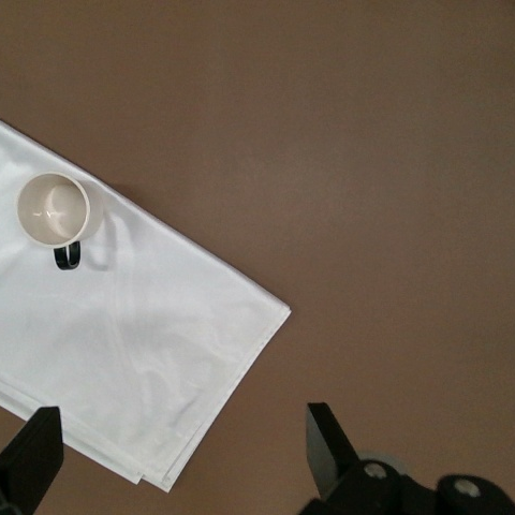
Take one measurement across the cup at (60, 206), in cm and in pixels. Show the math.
Actual span ≈ 10.4 cm
Endpoints: (40, 244), (75, 180)
Span in the image = √((75 - 40)² + (244 - 180)²) = 73 px
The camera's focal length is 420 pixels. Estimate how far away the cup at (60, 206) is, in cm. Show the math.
Depth = focal length × actual span / span in the image = 420 × 10.4 / 73 = 59.8 cm
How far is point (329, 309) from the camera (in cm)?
60.9
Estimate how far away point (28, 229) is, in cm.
53.7
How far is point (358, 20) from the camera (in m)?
0.58
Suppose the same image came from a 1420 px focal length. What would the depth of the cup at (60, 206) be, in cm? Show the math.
Depth = focal length × actual span / span in the image = 1420 × 10.4 / 73 = 202.3 cm
